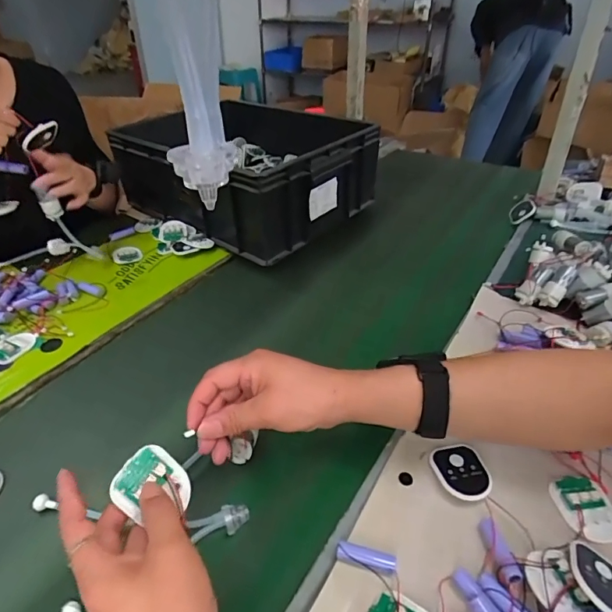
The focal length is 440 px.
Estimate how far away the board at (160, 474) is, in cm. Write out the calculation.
Edges: (128, 459), (183, 513)
Physical span ~ 6.0 cm
Apparent span = sqrt((183 - 128)**2 + (513 - 459)**2) = 77 px
Depth = focal length * physical span / apparent span = 440 * 6.0 / 77 = 34.3 cm
